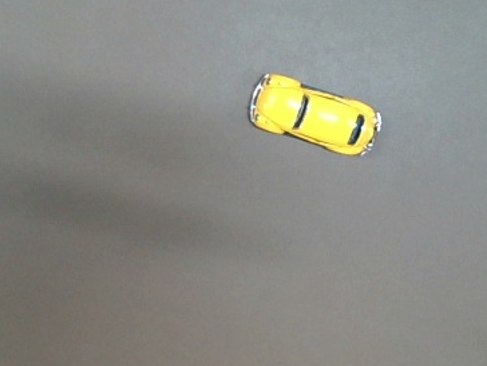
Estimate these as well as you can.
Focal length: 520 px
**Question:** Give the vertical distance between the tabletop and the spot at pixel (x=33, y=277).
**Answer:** Its height is 0.000 m.

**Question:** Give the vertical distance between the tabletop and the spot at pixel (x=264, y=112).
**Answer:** Its height is 0.025 m.

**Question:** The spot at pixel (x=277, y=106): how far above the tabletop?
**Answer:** It's 0.030 m up.

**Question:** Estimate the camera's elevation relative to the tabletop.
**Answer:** The camera is at 0.470 m.

